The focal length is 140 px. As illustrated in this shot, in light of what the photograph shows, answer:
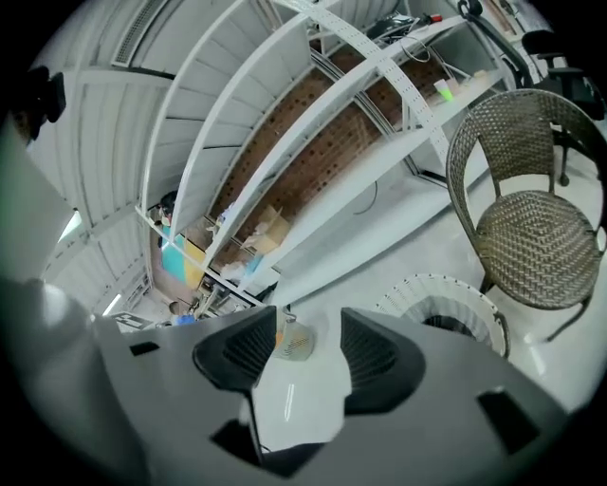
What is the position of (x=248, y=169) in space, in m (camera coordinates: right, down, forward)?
(-0.597, -0.702, 1.302)

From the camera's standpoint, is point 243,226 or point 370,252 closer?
point 370,252

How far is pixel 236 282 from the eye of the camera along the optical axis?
4.508 feet

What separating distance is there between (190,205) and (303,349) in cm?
149.2

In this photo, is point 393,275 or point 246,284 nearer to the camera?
point 393,275

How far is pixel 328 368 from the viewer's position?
28.92 inches

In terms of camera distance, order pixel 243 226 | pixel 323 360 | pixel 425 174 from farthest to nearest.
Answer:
1. pixel 243 226
2. pixel 425 174
3. pixel 323 360

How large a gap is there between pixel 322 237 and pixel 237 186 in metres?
1.102

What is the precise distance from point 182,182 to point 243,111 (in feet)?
2.062

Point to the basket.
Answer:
(446, 296)

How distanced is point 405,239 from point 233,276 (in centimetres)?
155.3

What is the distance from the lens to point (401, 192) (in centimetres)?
102.9

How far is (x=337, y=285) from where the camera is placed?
1.220m

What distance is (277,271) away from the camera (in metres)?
1.959

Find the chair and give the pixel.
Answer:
[531,228]

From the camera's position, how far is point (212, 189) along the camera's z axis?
50.33 inches

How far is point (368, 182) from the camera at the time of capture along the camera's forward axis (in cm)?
68.8

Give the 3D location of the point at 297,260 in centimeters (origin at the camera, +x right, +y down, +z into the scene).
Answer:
(-12.6, 27.4, 180.0)

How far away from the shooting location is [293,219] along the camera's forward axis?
4.525 ft
